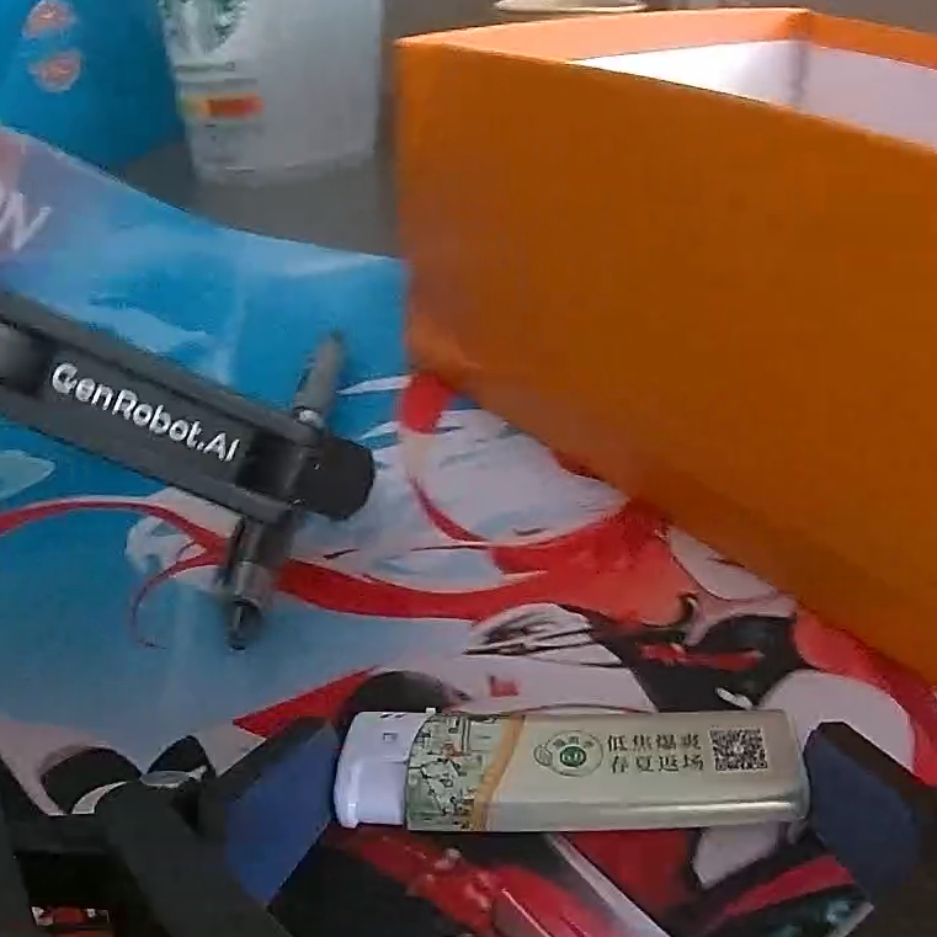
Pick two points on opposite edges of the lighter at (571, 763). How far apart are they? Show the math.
Actual size ≈ 2.0 cm
Edges: (571, 709), (571, 832)
Size in pixels = 832 - 709 = 123 px
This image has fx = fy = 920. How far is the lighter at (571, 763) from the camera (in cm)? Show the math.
Depth = focal length * actual size / size in pixels = 920 * 2.0 / 123 = 15.0 cm
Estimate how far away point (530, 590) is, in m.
0.201
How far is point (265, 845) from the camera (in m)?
0.103
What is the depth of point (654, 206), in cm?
17.2
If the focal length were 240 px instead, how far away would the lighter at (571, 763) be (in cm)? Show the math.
Depth = focal length * actual size / size in pixels = 240 * 2.0 / 123 = 3.9 cm
